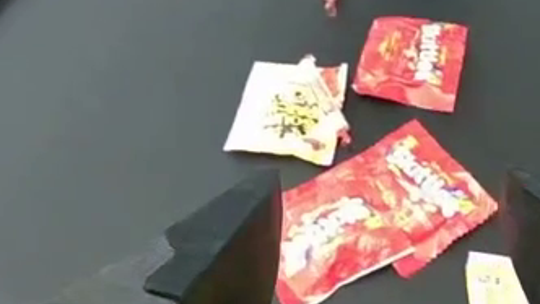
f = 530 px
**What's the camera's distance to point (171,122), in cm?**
39.7

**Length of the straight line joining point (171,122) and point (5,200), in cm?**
12.2

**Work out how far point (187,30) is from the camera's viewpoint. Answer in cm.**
44.5

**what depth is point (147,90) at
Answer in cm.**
41.9

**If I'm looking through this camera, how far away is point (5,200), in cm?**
39.3

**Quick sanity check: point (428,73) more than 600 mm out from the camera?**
no

